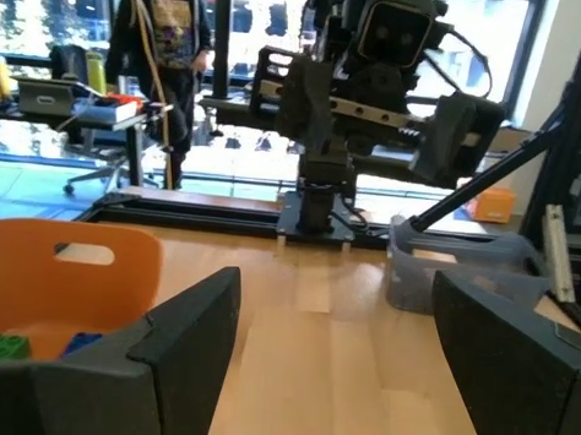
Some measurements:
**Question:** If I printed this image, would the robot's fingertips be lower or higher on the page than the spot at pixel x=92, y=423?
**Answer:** higher

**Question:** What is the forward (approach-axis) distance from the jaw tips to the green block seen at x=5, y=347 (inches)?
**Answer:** approx. 7.2 in

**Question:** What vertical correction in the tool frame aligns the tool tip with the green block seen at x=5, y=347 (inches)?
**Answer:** 6.5 in down

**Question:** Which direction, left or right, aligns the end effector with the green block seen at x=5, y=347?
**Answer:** left

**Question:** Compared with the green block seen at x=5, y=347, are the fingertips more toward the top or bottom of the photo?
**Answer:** top

